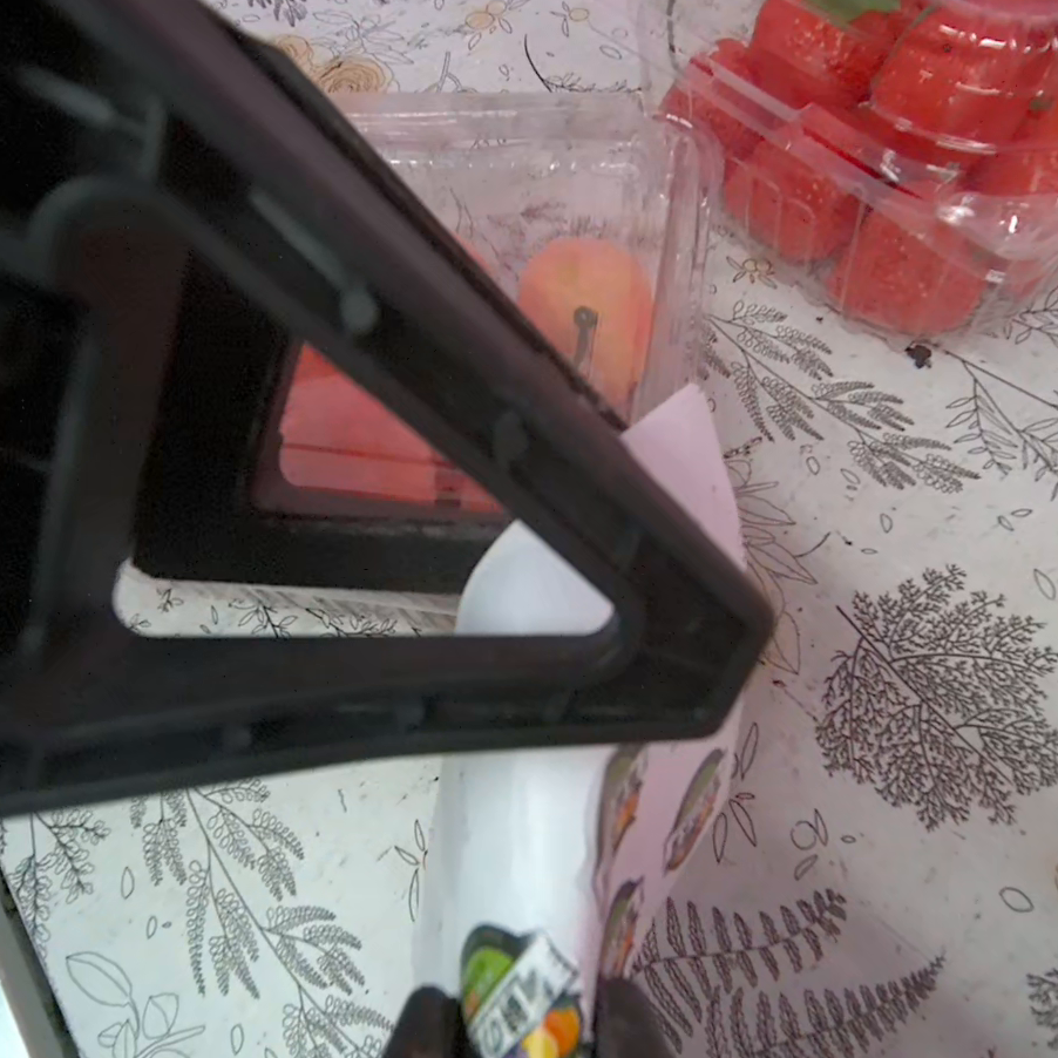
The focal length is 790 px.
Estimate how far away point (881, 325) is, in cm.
23.7
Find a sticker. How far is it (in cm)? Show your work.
Position in the image: (520, 983)
Endpoints: (467, 1035), (583, 1027)
Span in the image = √((583 - 467)² + (1035 - 1027)²) = 116 px
Physical span ≈ 1.3 cm
Depth = focal length × physical span / span in the image = 790 × 1.3 / 116 = 8.9 cm
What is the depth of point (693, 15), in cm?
24.5
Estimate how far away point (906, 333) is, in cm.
23.9
